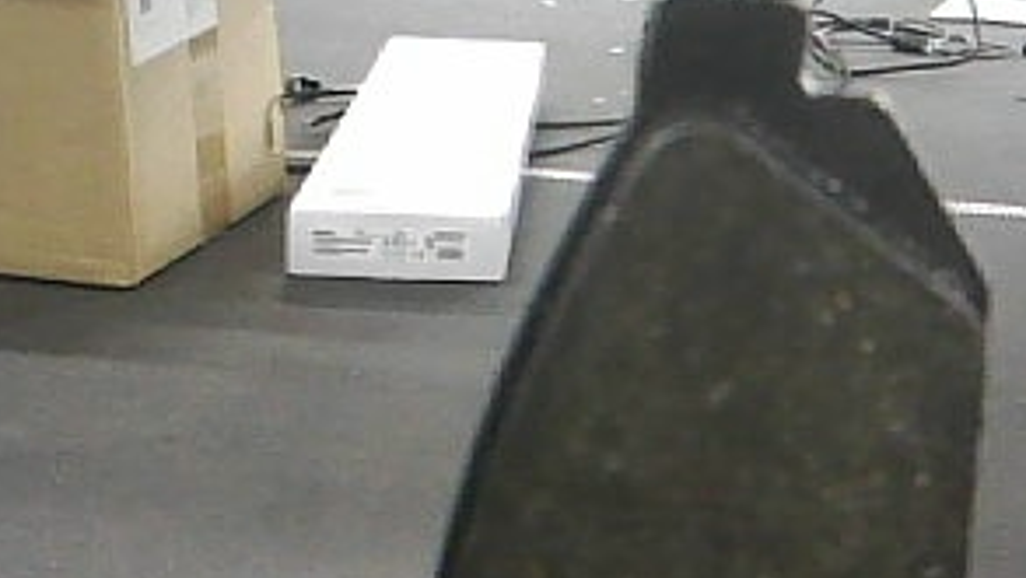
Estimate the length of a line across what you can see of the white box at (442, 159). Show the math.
Physical size ≈ 14.0 cm
Endpoints: (323, 154), (522, 164)
Size in pixels = √((522 − 323)² + (164 − 154)²) = 199 px
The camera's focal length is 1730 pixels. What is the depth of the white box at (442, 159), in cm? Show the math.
Distance = focal length × physical size ÷ size in pixels = 1730 × 14.0 ÷ 199 = 121.7 cm
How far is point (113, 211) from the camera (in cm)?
105.8
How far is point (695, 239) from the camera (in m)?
0.11
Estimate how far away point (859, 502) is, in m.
0.11
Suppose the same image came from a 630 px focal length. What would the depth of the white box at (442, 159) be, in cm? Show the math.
Distance = focal length × physical size ÷ size in pixels = 630 × 14.0 ÷ 199 = 44.3 cm
